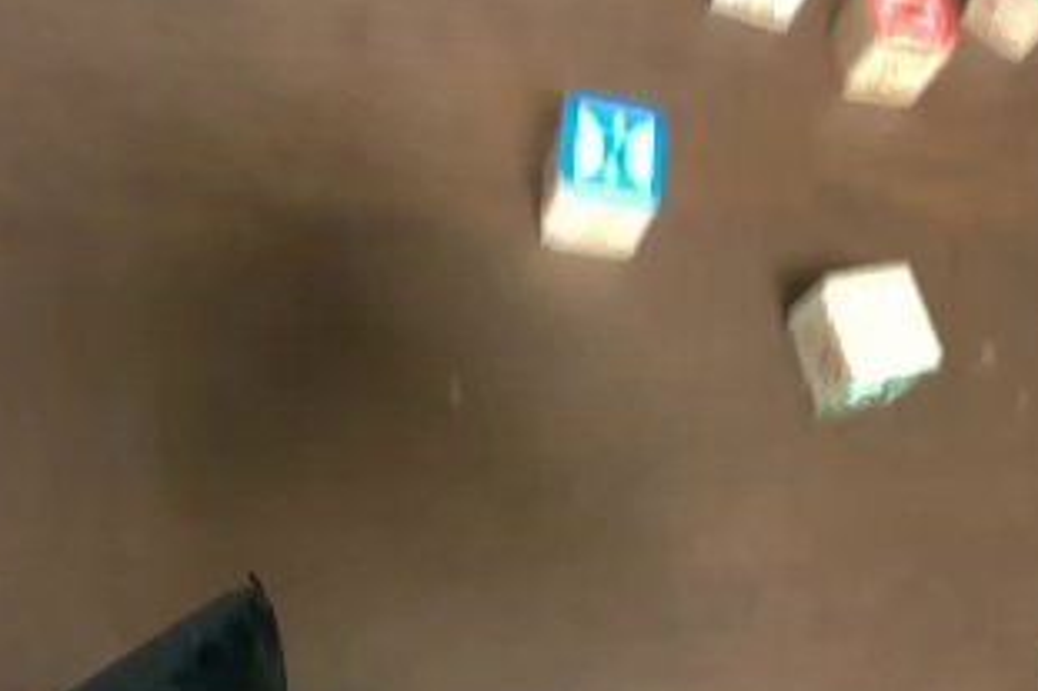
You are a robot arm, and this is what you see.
How wide does the bright blue block measure?
31 mm.
the depth at the bright blue block?
311 mm.
